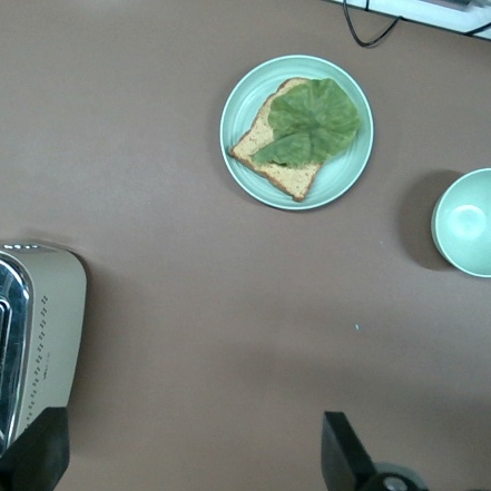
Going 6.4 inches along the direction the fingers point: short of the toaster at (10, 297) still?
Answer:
Yes.
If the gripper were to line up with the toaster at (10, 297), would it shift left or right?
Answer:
left
